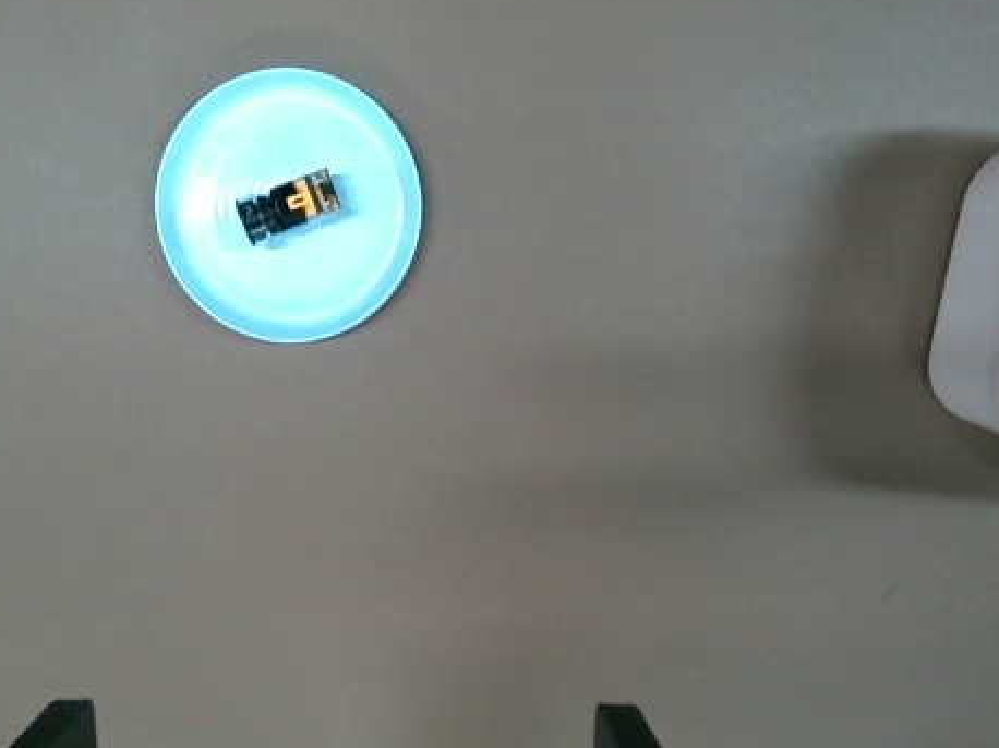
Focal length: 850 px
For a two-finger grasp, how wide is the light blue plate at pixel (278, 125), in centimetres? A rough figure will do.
18 centimetres
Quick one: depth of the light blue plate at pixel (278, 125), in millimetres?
584 millimetres
